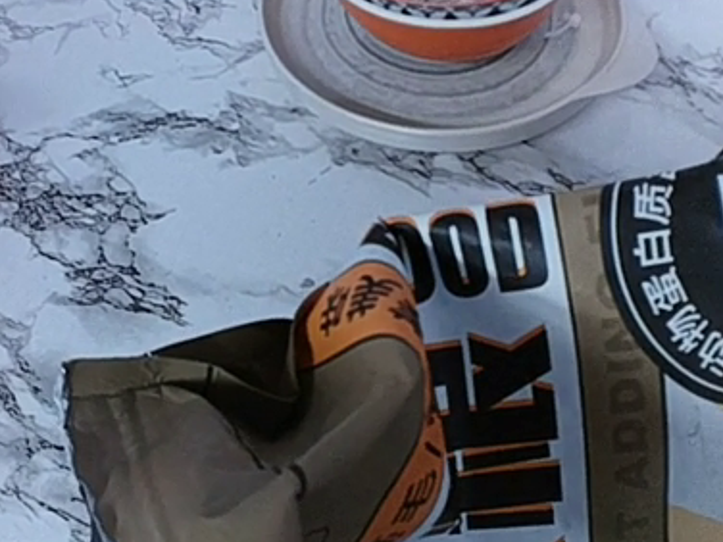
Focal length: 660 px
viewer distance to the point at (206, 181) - 12 in
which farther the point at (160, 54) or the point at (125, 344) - The point at (160, 54)
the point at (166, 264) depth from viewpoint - 12 in
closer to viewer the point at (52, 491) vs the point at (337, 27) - The point at (52, 491)
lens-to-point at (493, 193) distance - 11 in
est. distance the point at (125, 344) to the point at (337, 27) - 7 in
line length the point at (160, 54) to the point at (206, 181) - 4 in
